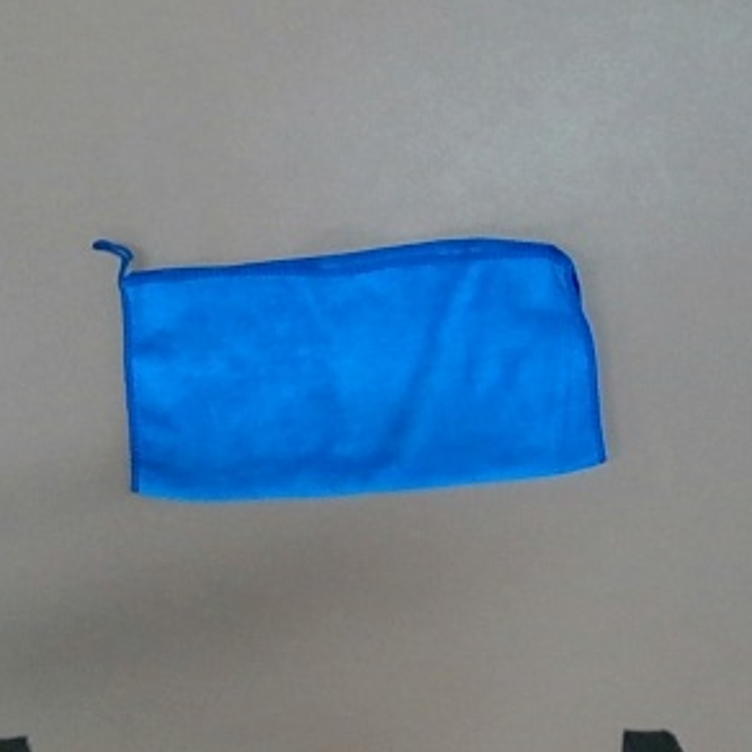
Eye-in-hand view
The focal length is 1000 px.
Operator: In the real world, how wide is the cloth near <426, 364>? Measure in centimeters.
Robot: 15.1
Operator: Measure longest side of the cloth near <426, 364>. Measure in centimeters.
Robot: 29.5
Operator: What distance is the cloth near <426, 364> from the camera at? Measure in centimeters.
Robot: 62.6
